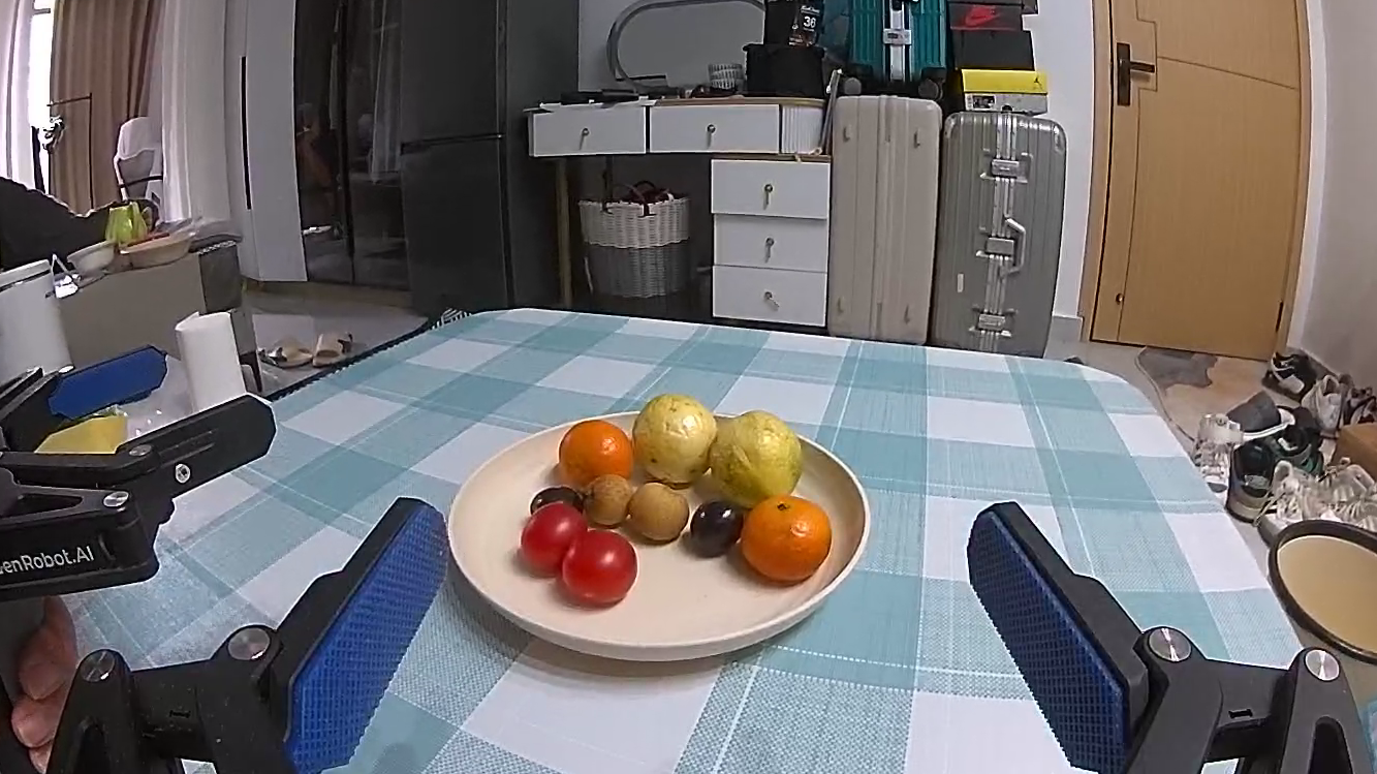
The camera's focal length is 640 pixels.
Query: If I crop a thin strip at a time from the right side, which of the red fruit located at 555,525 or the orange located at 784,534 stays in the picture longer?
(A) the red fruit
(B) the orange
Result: (A)
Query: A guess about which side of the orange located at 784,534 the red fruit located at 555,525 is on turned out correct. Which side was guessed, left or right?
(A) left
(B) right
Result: (A)
